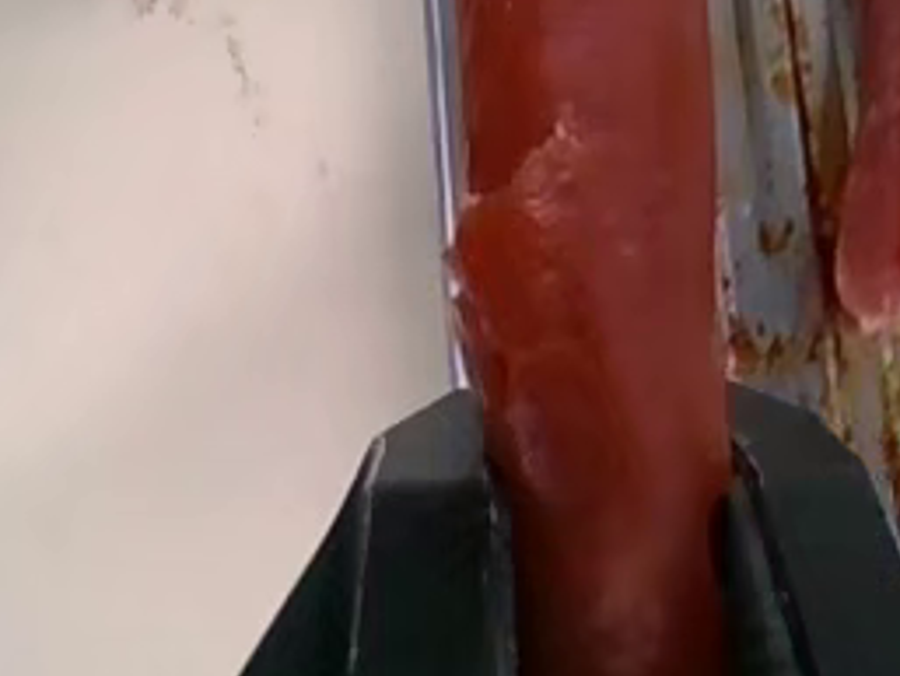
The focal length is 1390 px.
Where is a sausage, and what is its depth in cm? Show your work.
Position in the image: (583, 352)
Edges: (485, 403), (726, 390)
Span in the image = √((726 - 485)² + (403 - 390)²) = 241 px
Physical span ≈ 1.4 cm
Depth = focal length × physical span / span in the image = 1390 × 1.4 / 241 = 8.1 cm
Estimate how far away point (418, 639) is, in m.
0.065
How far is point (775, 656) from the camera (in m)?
0.066
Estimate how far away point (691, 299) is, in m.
0.081
